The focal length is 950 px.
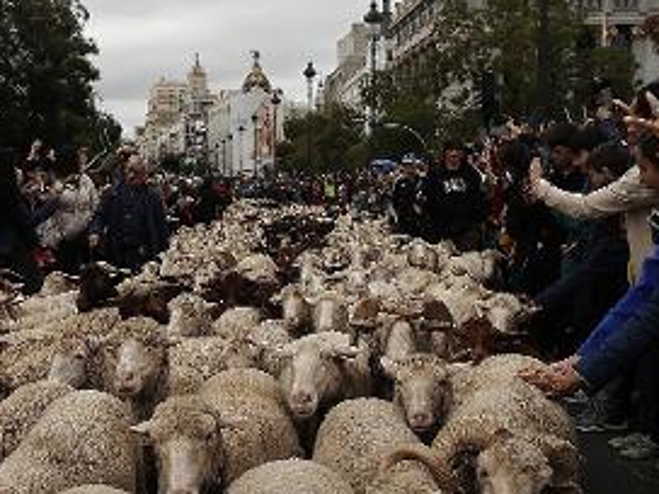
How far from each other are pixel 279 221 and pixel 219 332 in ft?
43.6

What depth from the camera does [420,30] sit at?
264 ft

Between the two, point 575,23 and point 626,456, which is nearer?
point 626,456

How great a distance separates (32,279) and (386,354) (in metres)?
4.92

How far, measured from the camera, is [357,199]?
113ft

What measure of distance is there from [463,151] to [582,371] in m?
11.7

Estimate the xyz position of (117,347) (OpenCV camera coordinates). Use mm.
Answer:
(-1325, 629, 5824)

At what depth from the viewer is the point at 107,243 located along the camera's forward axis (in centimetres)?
1269

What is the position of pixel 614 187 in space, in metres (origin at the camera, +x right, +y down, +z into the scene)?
(1.63, -0.33, 5.69)

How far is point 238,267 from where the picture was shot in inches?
454

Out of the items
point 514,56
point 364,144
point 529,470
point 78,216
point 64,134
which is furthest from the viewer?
point 364,144

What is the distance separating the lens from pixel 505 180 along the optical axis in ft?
35.1

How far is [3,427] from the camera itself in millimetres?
4580

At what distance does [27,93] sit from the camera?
4734 cm

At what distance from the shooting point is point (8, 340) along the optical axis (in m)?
6.26

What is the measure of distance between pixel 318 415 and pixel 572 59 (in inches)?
1268

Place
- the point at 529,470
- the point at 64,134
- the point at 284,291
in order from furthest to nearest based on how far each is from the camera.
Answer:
the point at 64,134 > the point at 284,291 > the point at 529,470

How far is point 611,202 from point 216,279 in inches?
186

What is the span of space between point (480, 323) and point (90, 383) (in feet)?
9.04

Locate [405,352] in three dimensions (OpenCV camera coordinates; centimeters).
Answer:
(50, 71, 638)

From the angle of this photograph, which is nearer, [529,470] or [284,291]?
[529,470]

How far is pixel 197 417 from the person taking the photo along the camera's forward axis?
406cm

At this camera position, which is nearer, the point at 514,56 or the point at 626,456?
the point at 626,456
